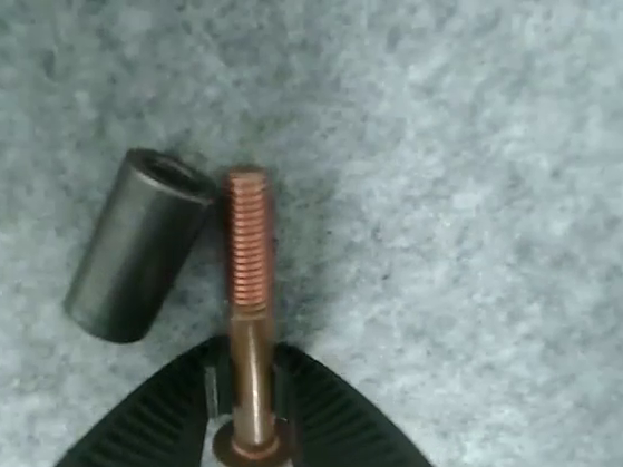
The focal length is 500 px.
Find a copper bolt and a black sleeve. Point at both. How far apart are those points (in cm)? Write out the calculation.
Copper bolt: pixel (247, 240), depth ≈ 11.3 cm
Black sleeve: pixel (136, 262), depth ≈ 11.1 cm
Difference in the image plane ≈ 2.5 cm
Depth difference = 11.3 − 11.1 = 0.2 cm
Straight-line distance = √(difference in the image plane² + depth difference²) = √(2.5² + 0.2²) = 2.5 cm
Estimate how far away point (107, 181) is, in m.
0.112
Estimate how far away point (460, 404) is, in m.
0.140
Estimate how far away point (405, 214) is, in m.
0.115
